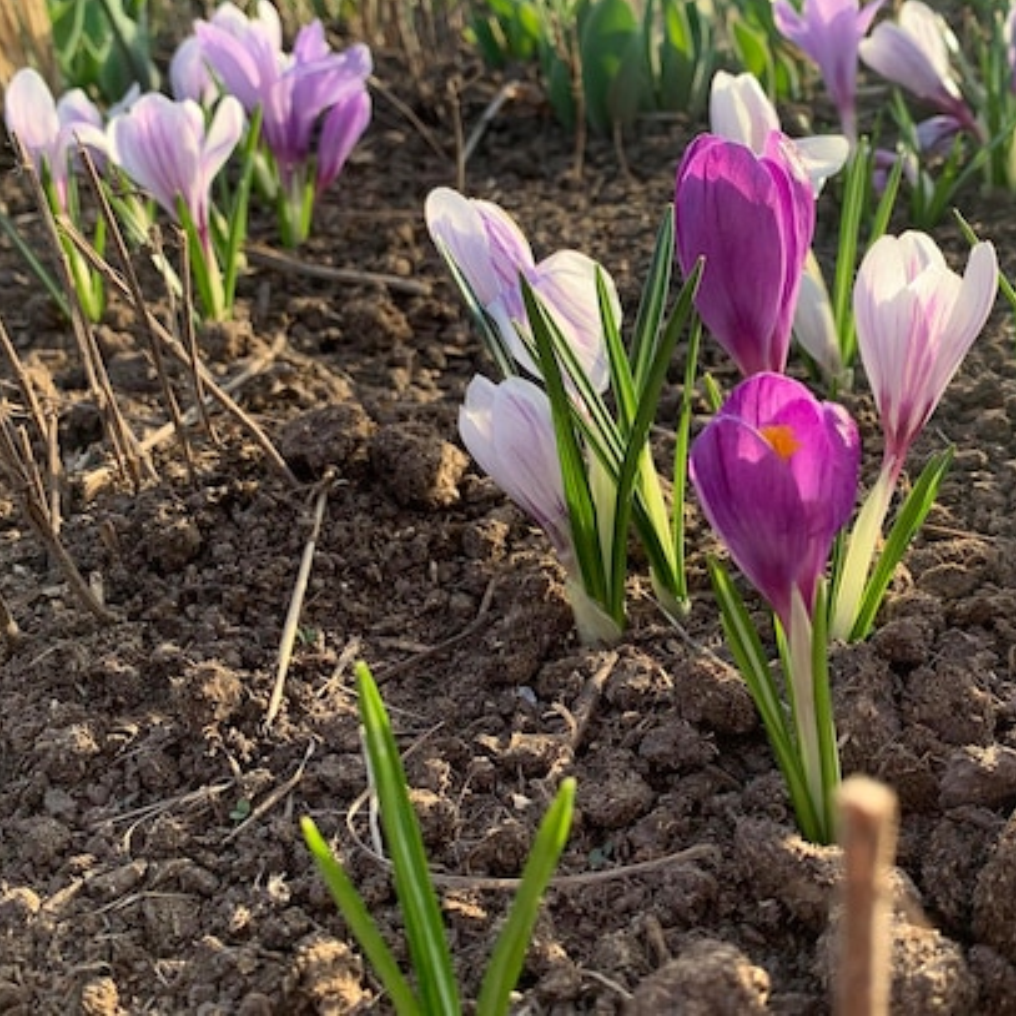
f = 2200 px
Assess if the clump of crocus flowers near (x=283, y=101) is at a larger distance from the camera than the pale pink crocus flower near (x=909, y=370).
yes
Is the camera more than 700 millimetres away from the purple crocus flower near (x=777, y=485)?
no
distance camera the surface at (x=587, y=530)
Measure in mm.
526 millimetres
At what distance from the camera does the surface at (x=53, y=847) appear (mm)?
506 millimetres
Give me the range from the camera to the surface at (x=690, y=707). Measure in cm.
51.6 centimetres
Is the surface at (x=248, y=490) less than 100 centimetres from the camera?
yes
